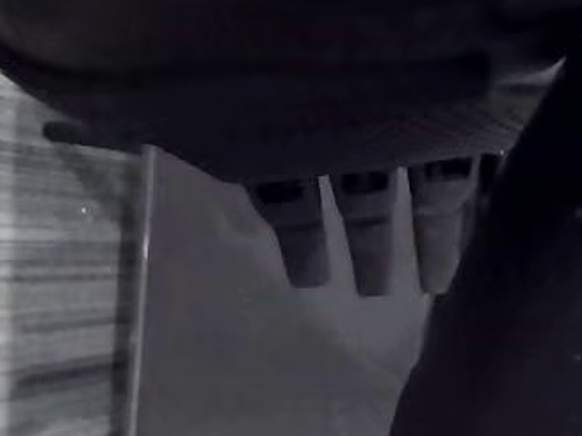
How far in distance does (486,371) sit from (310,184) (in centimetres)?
8.4

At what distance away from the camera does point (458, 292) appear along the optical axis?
0.191 feet

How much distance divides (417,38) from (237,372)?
48.1 centimetres

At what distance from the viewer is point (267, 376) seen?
0.48 metres

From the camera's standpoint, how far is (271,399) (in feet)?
1.55

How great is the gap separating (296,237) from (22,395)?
32.18 inches

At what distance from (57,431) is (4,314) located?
0.677ft

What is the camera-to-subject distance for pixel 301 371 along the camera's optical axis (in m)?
0.45

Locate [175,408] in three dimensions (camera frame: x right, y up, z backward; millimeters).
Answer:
(-115, -191, -554)

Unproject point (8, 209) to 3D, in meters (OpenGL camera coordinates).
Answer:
(-0.347, 0.003, -0.792)

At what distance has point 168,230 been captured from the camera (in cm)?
59.0

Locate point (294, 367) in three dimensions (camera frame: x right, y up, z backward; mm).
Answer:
(1, -128, -460)

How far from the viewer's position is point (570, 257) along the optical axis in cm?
4.6

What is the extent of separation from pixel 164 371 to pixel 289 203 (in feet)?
1.57

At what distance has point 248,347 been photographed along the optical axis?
49.7 centimetres

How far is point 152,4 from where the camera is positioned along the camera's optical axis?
0.178 ft

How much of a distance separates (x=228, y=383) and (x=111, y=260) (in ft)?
1.49

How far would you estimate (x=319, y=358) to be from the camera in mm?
443
